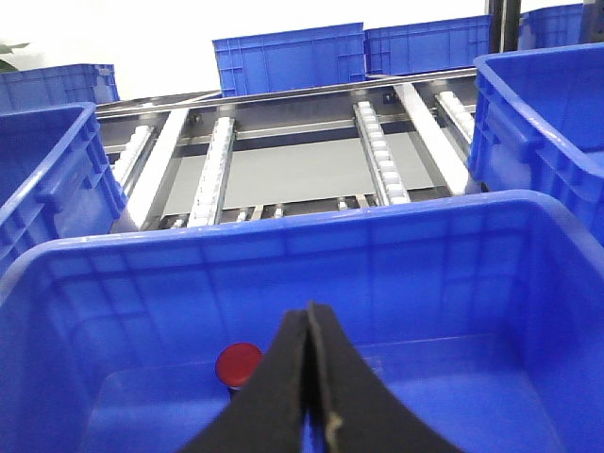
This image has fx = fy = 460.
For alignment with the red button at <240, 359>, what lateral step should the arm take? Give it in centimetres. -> For the red button at <240, 359>: 5.2 cm left.
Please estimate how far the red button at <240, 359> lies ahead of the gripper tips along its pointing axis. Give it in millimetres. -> 214 mm more.
